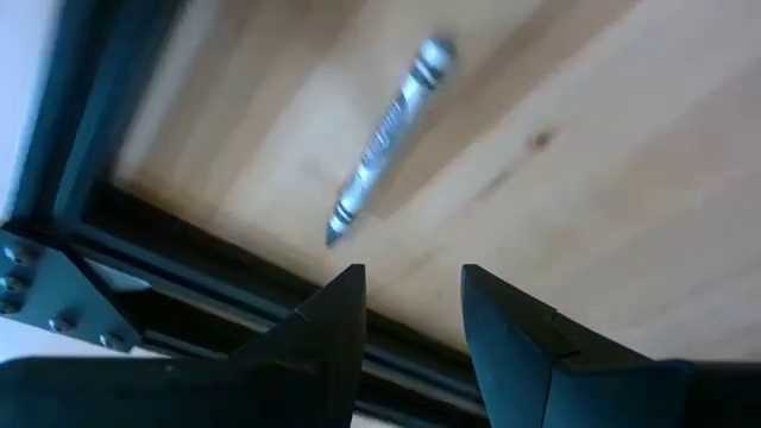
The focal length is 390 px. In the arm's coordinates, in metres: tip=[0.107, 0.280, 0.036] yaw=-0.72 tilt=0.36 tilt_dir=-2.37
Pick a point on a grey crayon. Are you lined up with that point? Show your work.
Grey crayon: at (436, 54)
Going straight down, the gripper lands at: (413, 185)
Error right in the picture ≈ 0.005 m
Error up in the picture ≈ 0.049 m
Picture right, in the arm's axes = (cos(yaw), sin(yaw)) = (cos(-0.72), sin(-0.72)) = (0.752, -0.659)
Picture up, in the arm's axes = (-sin(yaw), cos(yaw)) = (0.659, 0.752)
Move = error right * picture right + error up * picture up = 0.005 * (0.752, -0.659) + 0.049 * (0.659, 0.752) = (0.036, 0.034) m
Target = tip + move = (0.107, 0.280) + (0.036, 0.034) = (0.143, 0.314) m
Distance to move = sqrt(0.036^2 + 0.034^2) = 0.050 m
Lined up (within 0.02 m)? 0.050 >= 0.02, so no
